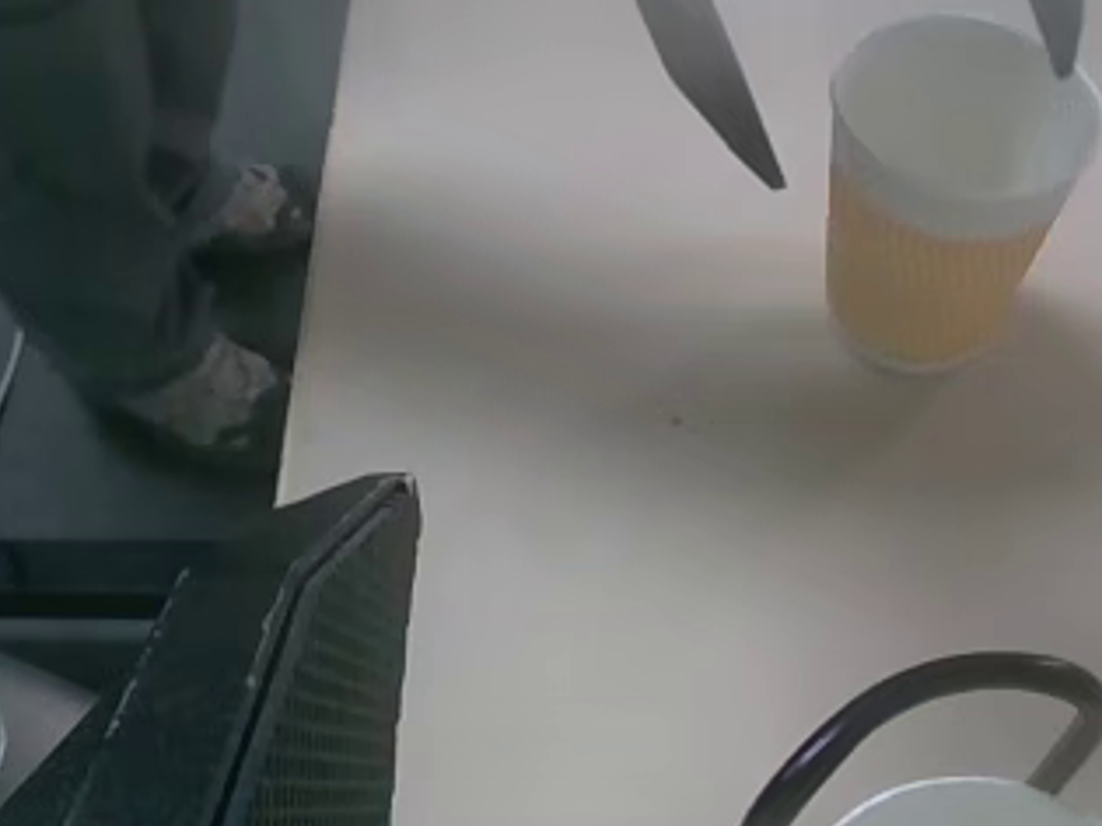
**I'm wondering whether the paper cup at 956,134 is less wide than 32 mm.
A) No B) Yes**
A)

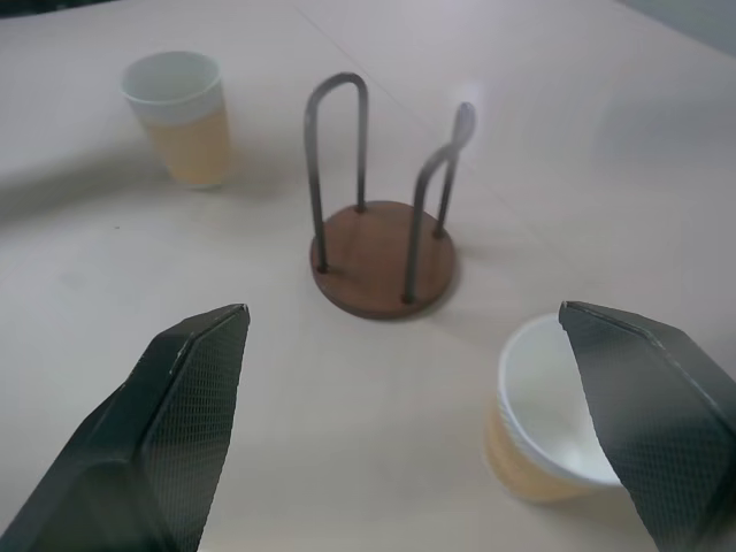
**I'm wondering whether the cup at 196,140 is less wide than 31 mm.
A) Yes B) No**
B)

